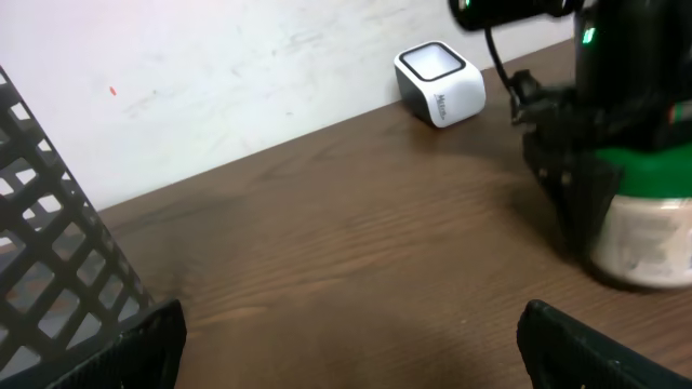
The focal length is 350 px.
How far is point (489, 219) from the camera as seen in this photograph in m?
0.33

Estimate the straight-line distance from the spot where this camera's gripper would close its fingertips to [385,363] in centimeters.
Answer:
17.6

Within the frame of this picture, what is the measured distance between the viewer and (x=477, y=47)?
0.60 meters

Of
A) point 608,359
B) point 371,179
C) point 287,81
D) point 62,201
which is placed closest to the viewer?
point 608,359

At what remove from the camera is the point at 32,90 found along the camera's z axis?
48.4 centimetres

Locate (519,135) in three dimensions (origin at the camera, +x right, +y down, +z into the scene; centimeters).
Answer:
(21.1, -7.3, 43.2)

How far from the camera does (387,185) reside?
423 millimetres

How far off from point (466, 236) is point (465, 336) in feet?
0.34

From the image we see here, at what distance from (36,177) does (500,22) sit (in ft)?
0.97

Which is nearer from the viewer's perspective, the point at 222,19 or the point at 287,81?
the point at 222,19

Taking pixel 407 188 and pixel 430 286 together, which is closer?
pixel 430 286

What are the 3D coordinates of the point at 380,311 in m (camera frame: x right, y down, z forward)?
(0.025, 0.094, 0.283)

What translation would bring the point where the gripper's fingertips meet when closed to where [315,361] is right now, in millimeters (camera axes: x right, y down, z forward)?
(-24, 92, 168)

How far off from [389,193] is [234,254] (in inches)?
7.47

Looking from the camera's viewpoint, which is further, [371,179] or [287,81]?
[287,81]

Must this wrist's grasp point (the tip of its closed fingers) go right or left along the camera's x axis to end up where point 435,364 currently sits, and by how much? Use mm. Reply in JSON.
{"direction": "right", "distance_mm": 60}

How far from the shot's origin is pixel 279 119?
0.59 m

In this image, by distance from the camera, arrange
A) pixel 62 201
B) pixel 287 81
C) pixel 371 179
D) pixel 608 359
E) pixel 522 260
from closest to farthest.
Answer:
pixel 608 359 → pixel 62 201 → pixel 522 260 → pixel 371 179 → pixel 287 81

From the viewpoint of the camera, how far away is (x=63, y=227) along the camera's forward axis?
0.672 ft

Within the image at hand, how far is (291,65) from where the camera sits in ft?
1.80

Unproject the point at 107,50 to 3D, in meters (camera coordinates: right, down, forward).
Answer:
(-0.335, -0.201, 0.482)

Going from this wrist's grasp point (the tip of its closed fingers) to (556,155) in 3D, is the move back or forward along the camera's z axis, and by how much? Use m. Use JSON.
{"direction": "forward", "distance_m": 0.115}

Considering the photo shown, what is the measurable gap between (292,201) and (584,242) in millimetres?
317

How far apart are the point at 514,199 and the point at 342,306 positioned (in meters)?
0.20

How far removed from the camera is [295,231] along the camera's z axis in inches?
15.68

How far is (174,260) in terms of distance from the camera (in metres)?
0.41

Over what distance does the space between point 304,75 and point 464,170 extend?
0.30 meters
